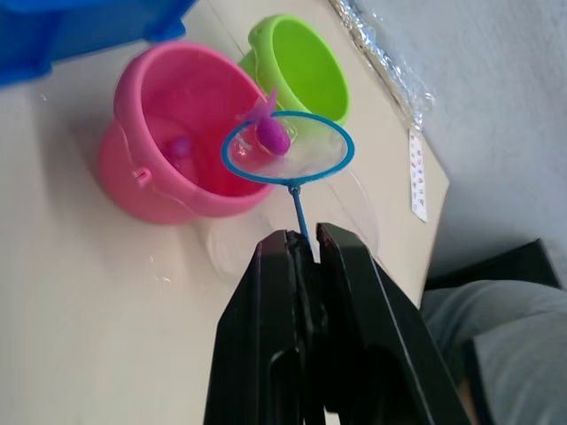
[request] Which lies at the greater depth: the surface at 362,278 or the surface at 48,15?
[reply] the surface at 48,15
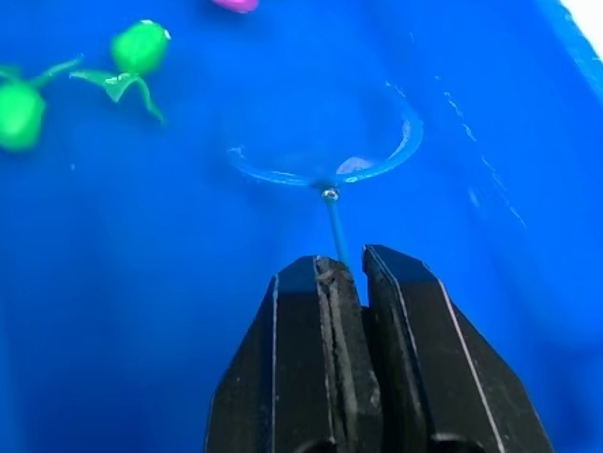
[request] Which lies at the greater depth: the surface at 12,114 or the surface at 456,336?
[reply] the surface at 12,114
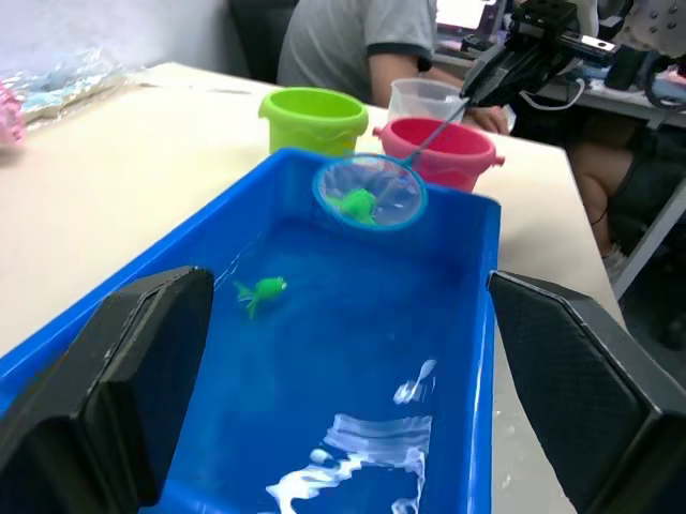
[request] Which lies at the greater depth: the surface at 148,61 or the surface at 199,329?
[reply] the surface at 148,61
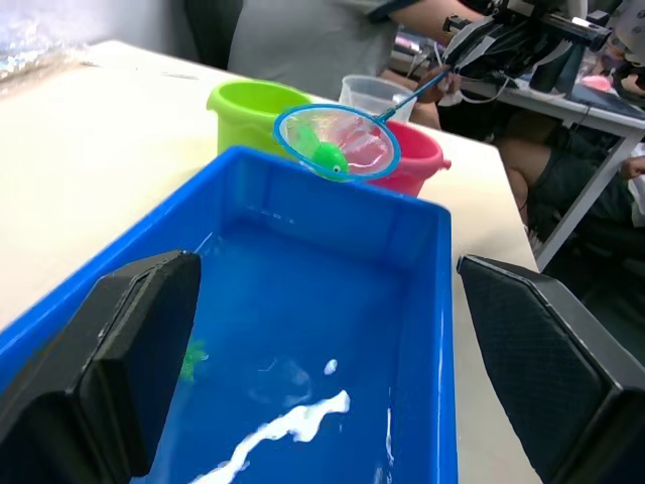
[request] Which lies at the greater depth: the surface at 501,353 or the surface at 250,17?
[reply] the surface at 250,17
